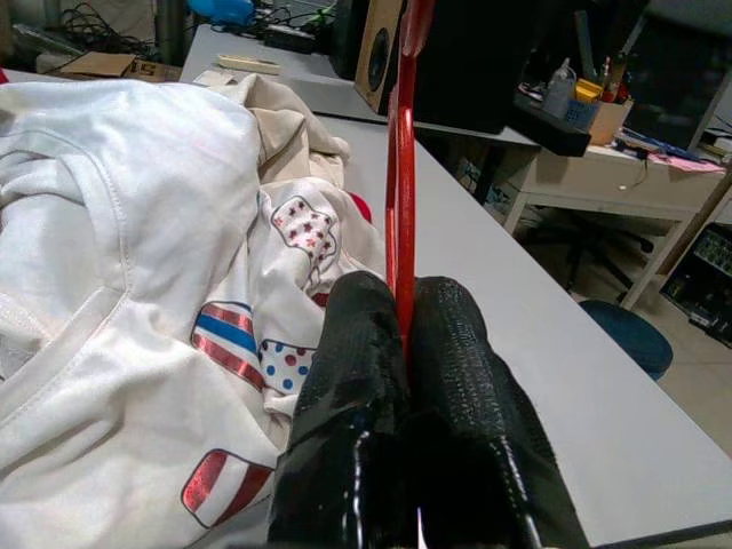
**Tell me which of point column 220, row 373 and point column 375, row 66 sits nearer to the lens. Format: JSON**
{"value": "point column 220, row 373"}

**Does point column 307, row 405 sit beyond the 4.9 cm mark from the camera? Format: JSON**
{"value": true}

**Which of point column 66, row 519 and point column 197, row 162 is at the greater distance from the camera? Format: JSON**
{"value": "point column 197, row 162"}

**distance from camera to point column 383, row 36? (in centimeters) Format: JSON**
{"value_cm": 88}

